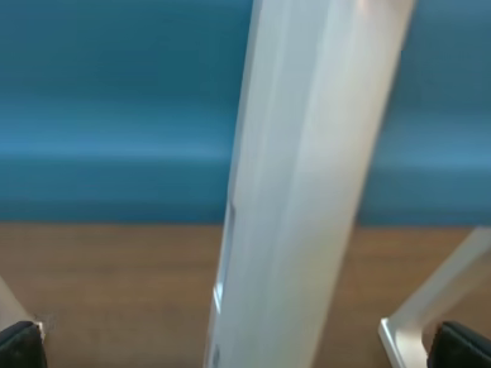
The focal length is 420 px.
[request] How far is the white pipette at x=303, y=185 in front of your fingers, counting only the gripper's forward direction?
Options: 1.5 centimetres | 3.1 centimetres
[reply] 1.5 centimetres
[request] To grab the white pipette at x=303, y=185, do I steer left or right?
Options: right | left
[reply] right
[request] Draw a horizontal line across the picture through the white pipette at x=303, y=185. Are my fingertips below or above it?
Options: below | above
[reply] below
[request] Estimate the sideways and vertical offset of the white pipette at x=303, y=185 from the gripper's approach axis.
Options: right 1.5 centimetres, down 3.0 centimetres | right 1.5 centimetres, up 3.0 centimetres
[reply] right 1.5 centimetres, up 3.0 centimetres
